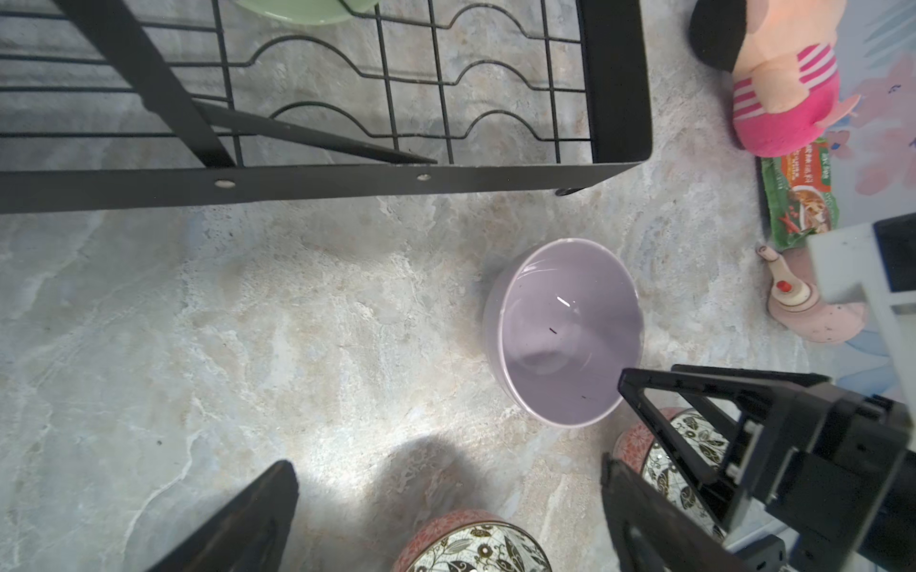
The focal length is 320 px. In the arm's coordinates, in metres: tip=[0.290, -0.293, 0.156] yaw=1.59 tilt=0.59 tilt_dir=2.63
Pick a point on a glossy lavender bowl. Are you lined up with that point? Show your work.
Glossy lavender bowl: at (561, 312)
Where the gripper would land: (387, 373)
Error right in the image ~ 0.138 m
Error up in the image ~ 0.039 m
Image right, in the arm's axes = (cos(yaw), sin(yaw)) = (cos(1.59), sin(1.59)) = (-0.019, 1.000)
Image up, in the arm's axes = (-sin(yaw), cos(yaw)) = (-1.000, -0.019)
Move = error right * image right + error up * image up = 0.138 * (-0.019, 1.000) + 0.039 * (-1.000, -0.019) = (-0.042, 0.137) m
New position = tip + move = (0.290, -0.293) + (-0.042, 0.137) = (0.248, -0.156) m
Distance to move = sqrt((-0.042)**2 + 0.137**2) = 0.143 m
Lined up (within 0.02 m)? 0.143 >= 0.02, so no
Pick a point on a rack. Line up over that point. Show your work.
Rack: at (192, 112)
Where the gripper would land: (387, 373)
Error right in the image ~ -0.078 m
Error up in the image ~ 0.107 m
Image right, in the arm's axes = (cos(yaw), sin(yaw)) = (cos(1.59), sin(1.59)) = (-0.019, 1.000)
Image up, in the arm's axes = (-sin(yaw), cos(yaw)) = (-1.000, -0.019)
Move = error right * image right + error up * image up = -0.078 * (-0.019, 1.000) + 0.107 * (-1.000, -0.019) = (-0.106, -0.080) m
New position = tip + move = (0.290, -0.293) + (-0.106, -0.080) = (0.184, -0.373) m
Distance to move = sqrt((-0.106)**2 + (-0.080)**2) = 0.133 m
Lined up to begin with (within 0.02 m)? 0.133 >= 0.02, so no
